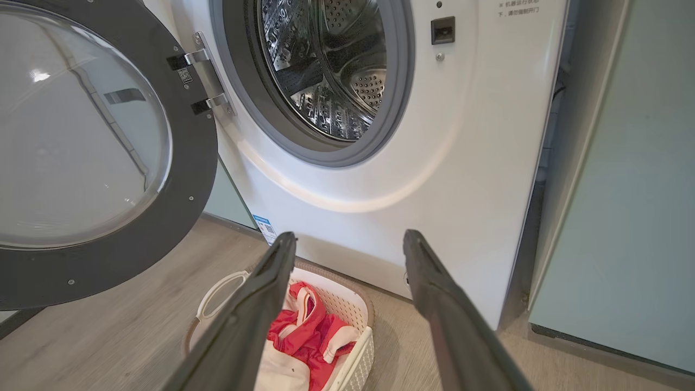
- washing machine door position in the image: x=184, y=179
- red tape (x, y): Not in this picture.
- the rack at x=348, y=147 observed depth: No rack in this image.
